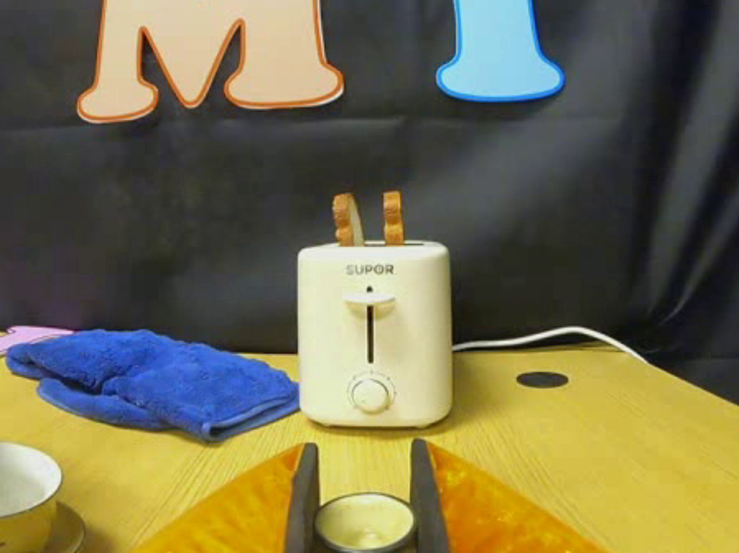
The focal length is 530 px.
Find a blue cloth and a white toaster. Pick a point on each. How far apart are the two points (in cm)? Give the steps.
Blue cloth: pixel (130, 377), depth ≈ 47.5 cm
White toaster: pixel (372, 287), depth ≈ 42.3 cm
Offset across the image ≈ 27.1 cm
Depth offset = 47.5 - 42.3 = 5.2 cm
Total distance = sqrt(offset across the image^2 + depth offset^2) = sqrt(27.1^2 + 5.2^2) = 27.6 cm
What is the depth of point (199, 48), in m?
0.697
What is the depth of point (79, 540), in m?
0.198
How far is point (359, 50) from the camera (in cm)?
69.6
